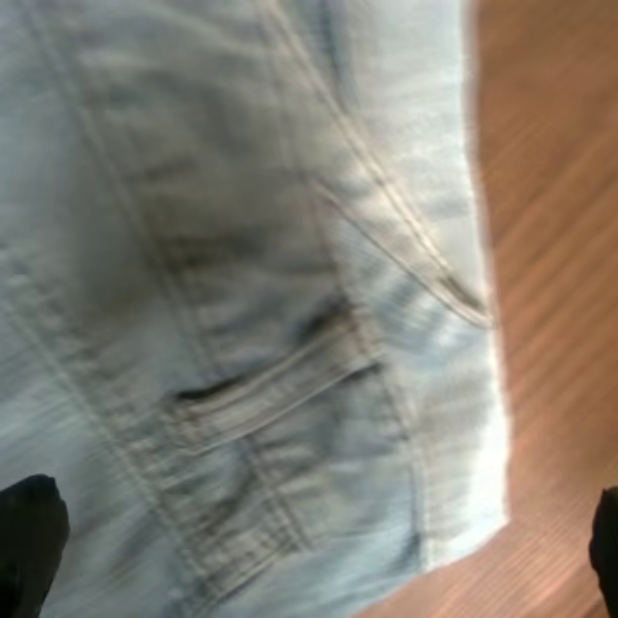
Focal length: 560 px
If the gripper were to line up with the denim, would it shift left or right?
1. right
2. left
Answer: 2.
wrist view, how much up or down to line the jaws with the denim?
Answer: up: 0.011 m
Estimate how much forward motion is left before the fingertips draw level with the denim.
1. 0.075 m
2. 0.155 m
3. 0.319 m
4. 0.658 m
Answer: 1.
